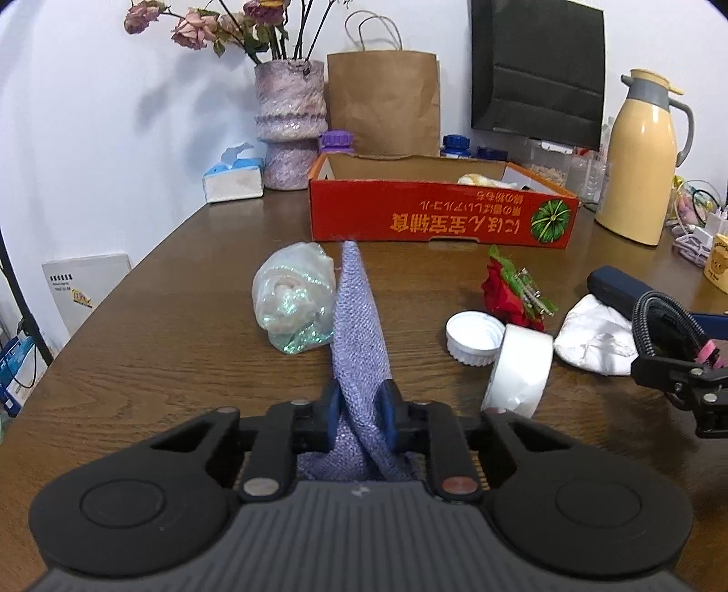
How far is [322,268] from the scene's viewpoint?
200 mm

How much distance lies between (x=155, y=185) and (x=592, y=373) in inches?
33.92

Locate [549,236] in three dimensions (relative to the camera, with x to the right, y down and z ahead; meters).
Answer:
(0.233, -0.084, 0.370)

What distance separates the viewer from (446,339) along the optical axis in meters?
0.230

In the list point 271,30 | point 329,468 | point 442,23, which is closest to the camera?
point 329,468

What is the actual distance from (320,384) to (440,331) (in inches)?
3.76

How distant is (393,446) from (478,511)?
0.157 feet

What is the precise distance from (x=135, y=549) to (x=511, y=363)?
6.03 inches

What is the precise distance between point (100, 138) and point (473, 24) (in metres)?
0.881

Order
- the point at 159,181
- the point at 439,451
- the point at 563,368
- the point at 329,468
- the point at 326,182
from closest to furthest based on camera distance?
the point at 439,451
the point at 329,468
the point at 563,368
the point at 326,182
the point at 159,181

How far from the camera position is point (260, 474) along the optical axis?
62 mm

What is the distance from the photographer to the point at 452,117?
1.993 ft

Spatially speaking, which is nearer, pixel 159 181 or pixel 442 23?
pixel 442 23

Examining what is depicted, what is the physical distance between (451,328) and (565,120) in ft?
1.850

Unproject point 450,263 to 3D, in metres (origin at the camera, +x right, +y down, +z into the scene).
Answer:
(0.088, -0.040, 0.331)

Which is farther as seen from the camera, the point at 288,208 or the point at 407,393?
the point at 288,208

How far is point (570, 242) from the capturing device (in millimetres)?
405

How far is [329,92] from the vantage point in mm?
561

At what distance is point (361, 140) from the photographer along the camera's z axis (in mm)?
574

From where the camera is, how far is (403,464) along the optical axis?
0.120m

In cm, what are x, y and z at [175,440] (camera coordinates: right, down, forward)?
(-4.9, 3.6, 7.4)

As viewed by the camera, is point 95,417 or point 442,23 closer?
point 95,417

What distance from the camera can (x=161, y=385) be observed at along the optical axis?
0.614 feet
